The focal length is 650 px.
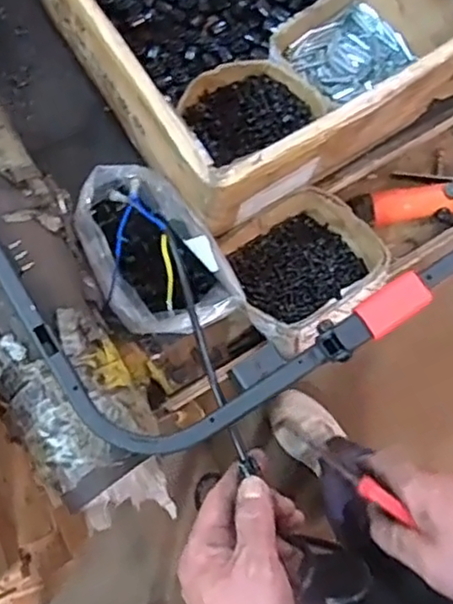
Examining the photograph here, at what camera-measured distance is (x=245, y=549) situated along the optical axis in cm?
46.0

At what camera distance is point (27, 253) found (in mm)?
534

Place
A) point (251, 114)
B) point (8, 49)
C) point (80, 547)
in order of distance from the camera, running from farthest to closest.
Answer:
1. point (80, 547)
2. point (8, 49)
3. point (251, 114)

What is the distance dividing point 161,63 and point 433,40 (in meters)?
0.312

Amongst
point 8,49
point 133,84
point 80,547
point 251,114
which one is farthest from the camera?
point 80,547

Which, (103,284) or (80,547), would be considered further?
(80,547)

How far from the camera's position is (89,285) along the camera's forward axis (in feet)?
2.128

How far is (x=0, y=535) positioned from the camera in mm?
614

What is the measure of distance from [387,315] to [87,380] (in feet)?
0.782

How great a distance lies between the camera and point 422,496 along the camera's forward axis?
0.502 m

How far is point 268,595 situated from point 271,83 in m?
0.518

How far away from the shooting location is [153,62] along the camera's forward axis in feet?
2.500

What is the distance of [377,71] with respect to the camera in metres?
0.755

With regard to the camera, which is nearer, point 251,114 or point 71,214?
point 71,214

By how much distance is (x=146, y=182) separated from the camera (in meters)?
0.662

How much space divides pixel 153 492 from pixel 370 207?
1.354ft

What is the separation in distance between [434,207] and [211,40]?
33.6 centimetres

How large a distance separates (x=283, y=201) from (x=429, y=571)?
1.318ft

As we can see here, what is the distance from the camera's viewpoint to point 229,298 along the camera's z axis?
0.667 m

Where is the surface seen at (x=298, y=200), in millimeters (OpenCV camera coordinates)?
(81, -118, 744)

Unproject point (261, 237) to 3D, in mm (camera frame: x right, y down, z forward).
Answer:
(39, -77, 756)

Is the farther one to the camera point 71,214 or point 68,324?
point 71,214

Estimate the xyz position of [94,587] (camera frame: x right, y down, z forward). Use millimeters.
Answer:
(-261, 551, 1327)
